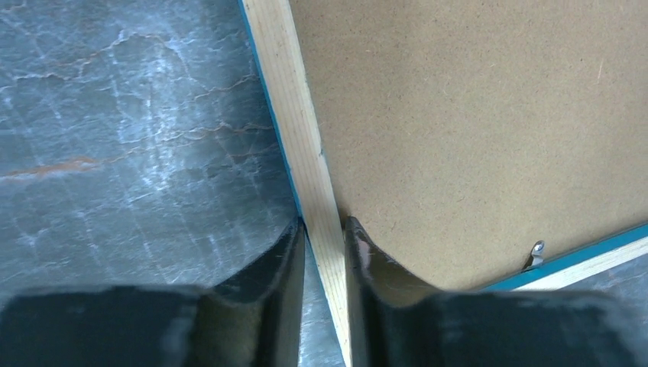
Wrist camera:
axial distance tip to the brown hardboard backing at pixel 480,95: 0.05 m
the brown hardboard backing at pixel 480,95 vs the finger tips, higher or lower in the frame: Higher
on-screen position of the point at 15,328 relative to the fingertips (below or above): Below
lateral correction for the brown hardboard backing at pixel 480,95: Right
